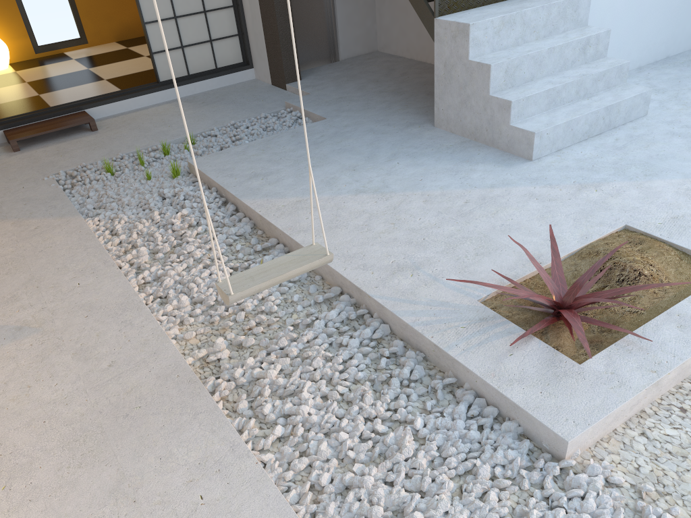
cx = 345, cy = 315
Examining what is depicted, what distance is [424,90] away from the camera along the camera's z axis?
5.15 metres

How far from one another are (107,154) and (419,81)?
2.77 m

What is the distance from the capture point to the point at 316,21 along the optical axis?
602cm

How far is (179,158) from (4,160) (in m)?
1.51

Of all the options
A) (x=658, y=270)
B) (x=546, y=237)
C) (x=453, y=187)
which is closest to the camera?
(x=658, y=270)

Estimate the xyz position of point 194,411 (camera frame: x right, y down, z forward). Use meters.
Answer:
(-0.58, 0.37, 2.28)

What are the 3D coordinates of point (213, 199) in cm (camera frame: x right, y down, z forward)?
(-85, -75, 385)

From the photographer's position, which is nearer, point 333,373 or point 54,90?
point 333,373

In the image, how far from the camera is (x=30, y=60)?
24.1 feet

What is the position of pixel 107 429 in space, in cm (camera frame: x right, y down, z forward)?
(-90, 43, 224)

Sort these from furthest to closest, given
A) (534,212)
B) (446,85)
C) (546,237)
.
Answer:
(446,85) → (534,212) → (546,237)

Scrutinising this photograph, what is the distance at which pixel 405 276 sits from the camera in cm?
280

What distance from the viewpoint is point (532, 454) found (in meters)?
2.04

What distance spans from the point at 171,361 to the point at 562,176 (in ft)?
8.10

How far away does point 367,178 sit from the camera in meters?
3.75

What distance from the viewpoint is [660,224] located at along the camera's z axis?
117 inches

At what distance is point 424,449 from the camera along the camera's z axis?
6.76 ft

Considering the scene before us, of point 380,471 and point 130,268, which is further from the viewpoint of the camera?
point 130,268

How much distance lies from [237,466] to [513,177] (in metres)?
2.46

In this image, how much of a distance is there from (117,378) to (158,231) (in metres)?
1.35

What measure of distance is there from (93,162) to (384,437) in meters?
3.63

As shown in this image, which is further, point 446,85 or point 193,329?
point 446,85

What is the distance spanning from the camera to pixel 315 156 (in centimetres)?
412
